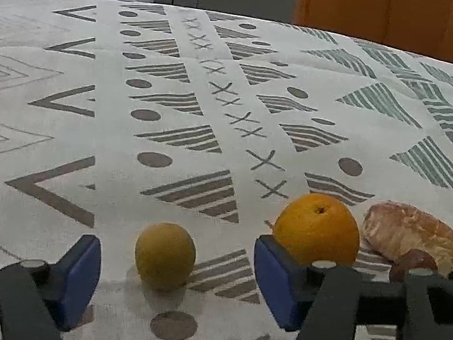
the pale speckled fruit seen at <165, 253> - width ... 2.4 centimeters.
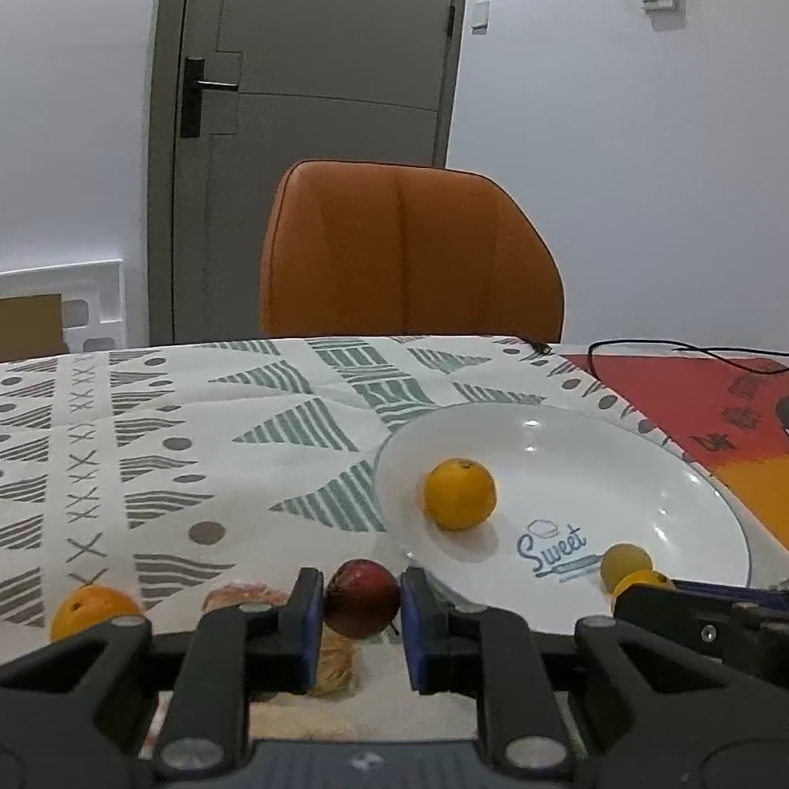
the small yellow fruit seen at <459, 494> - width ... 3.8 centimeters.
